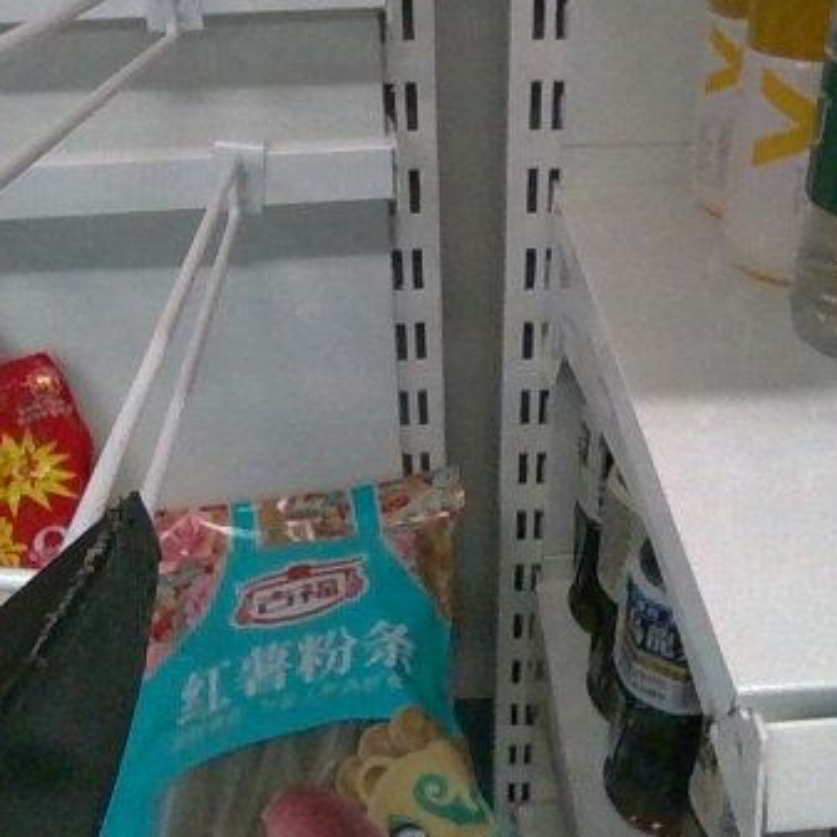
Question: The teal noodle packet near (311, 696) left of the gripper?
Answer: yes

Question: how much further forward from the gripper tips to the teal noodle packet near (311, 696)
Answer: 25.4 cm

